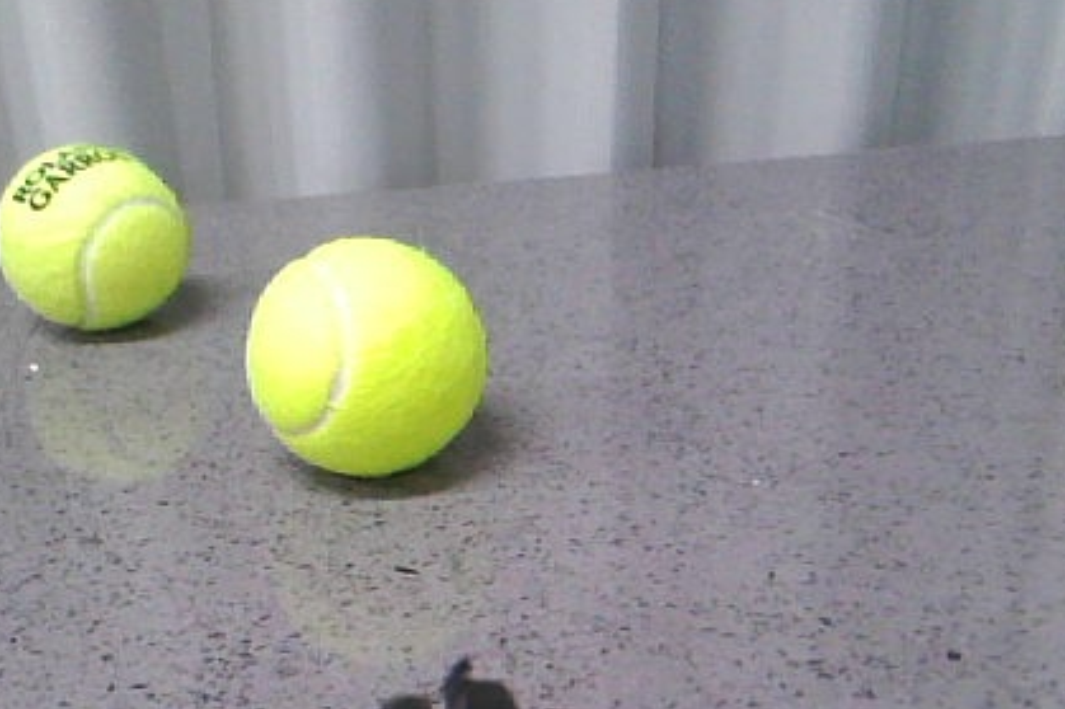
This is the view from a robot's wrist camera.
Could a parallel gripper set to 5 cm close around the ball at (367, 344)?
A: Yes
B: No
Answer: B
